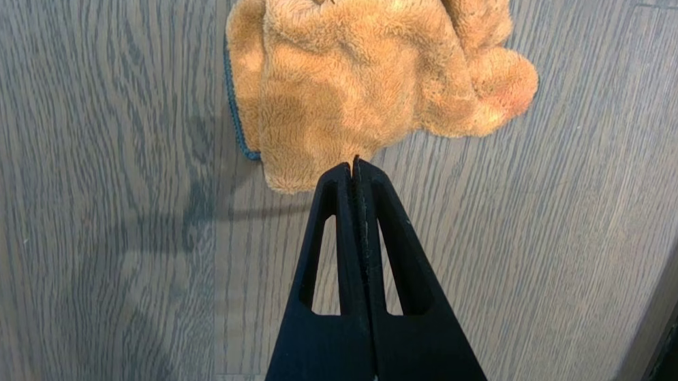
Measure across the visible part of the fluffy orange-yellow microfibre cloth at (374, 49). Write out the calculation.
Real size ~ 16.9 cm
Endpoints: (229, 94), (507, 8)
Apparent size = sqrt((507 - 229)**2 + (94 - 8)**2) = 291 px
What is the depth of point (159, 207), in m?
0.296
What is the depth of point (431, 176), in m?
0.296
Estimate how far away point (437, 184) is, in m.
0.299
